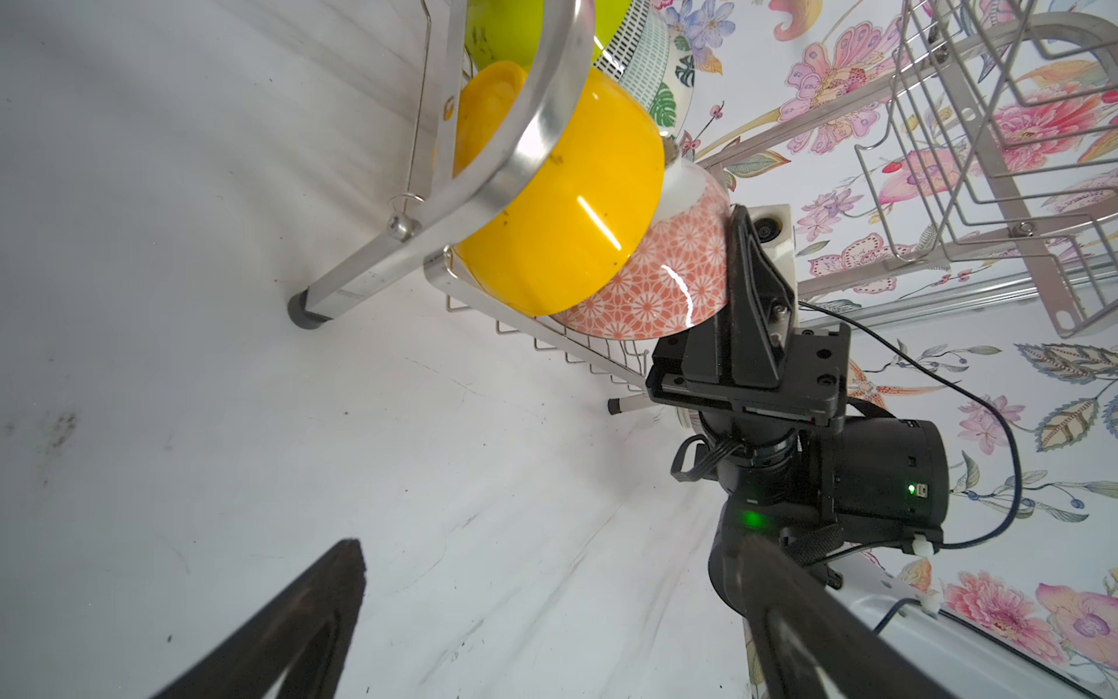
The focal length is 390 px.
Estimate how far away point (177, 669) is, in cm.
12.5
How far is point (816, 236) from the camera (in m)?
0.671
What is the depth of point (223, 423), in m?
0.147
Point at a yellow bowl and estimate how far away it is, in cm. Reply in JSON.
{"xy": [562, 200], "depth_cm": 14.7}
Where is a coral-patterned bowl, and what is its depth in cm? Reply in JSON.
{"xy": [660, 272], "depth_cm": 17.5}
